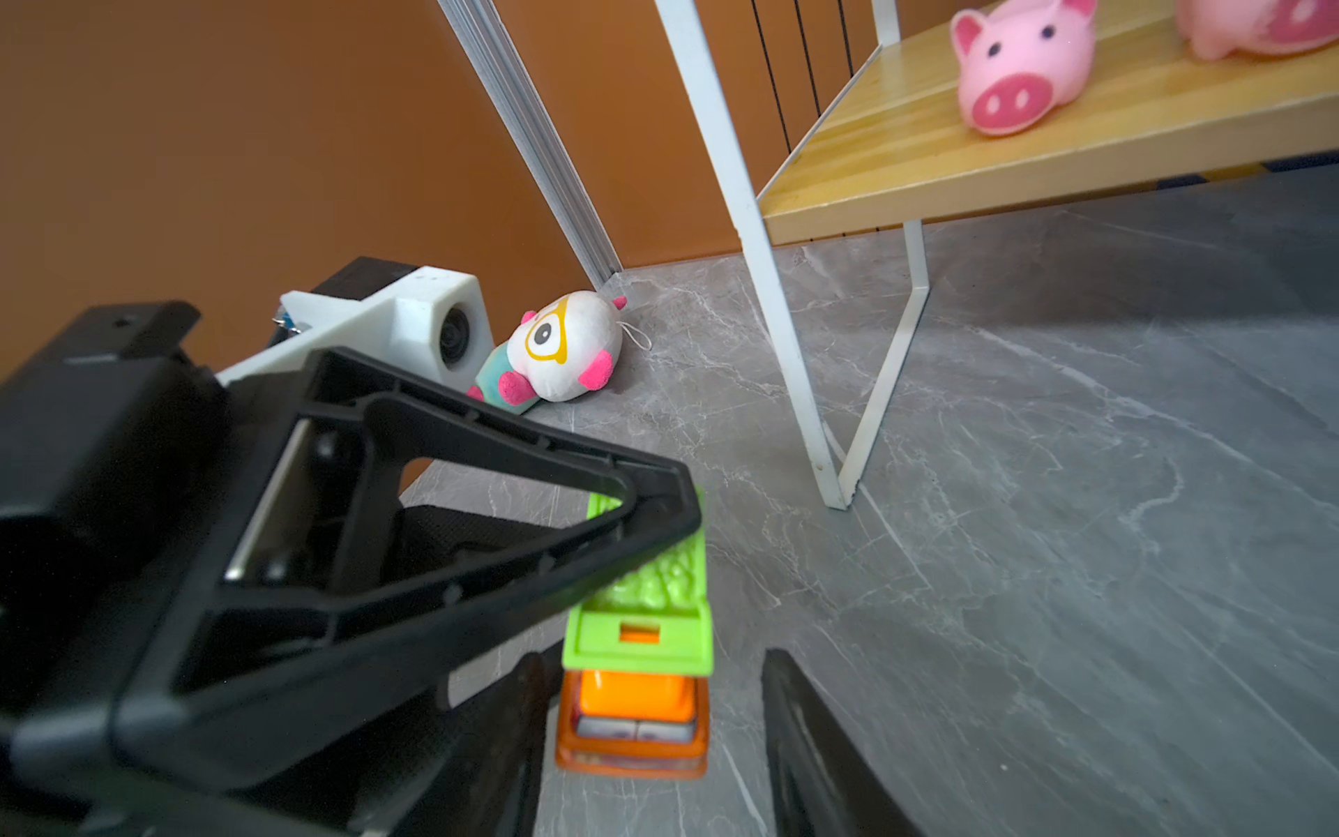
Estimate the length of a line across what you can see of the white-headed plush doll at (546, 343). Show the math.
Actual size ≈ 8.9 cm
Edge pixels: (535, 312), (566, 400)
Size in the image = √((566 - 535)² + (400 - 312)²) = 93 px
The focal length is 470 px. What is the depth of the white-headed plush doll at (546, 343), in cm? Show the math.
Distance = focal length × actual size / size in the image = 470 × 8.9 / 93 = 45.0 cm
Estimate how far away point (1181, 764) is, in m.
0.15
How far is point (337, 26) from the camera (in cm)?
49.0
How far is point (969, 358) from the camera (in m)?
0.30
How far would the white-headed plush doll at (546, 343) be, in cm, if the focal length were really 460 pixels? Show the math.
Distance = focal length × actual size / size in the image = 460 × 8.9 / 93 = 44.0 cm
